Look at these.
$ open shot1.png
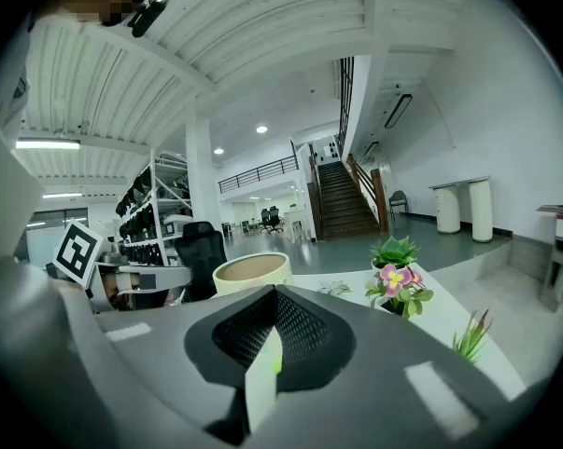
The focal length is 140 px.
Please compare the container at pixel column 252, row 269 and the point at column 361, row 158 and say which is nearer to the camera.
the container at pixel column 252, row 269
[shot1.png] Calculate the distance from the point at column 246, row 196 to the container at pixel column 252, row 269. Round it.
6.2 m
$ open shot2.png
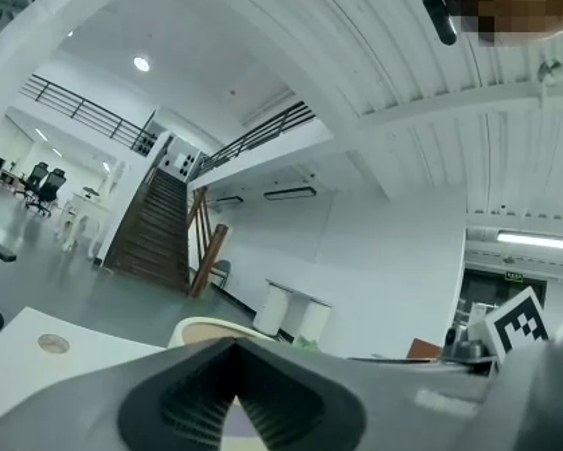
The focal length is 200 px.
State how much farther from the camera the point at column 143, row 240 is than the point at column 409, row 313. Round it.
0.7 m
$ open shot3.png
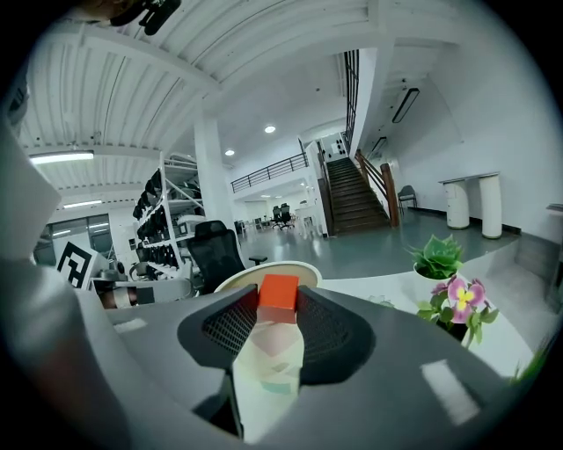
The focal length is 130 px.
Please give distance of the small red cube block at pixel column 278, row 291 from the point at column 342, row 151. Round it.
6.5 m
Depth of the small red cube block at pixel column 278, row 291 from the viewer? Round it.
0.1 m
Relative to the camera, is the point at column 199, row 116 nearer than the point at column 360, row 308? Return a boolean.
false
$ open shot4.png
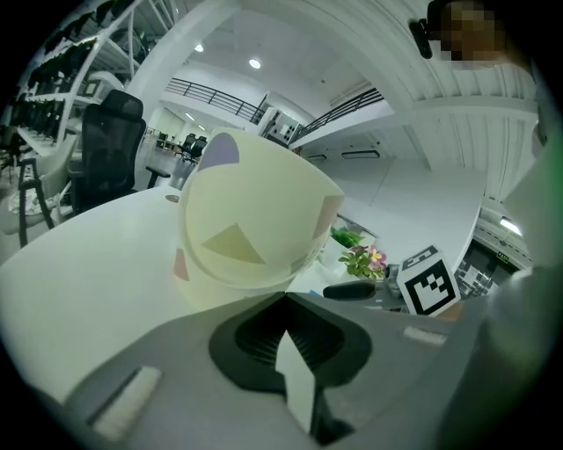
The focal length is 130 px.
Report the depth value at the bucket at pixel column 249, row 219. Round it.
0.1 m
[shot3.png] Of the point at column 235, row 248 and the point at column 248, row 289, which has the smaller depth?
the point at column 248, row 289
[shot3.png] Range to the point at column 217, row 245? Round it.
1.3 m
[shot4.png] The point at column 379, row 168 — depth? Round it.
2.4 m
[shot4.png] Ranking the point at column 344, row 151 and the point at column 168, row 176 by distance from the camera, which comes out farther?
the point at column 344, row 151
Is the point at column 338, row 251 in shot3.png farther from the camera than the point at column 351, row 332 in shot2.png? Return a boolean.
false
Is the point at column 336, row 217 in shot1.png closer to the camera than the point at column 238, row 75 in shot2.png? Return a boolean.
true
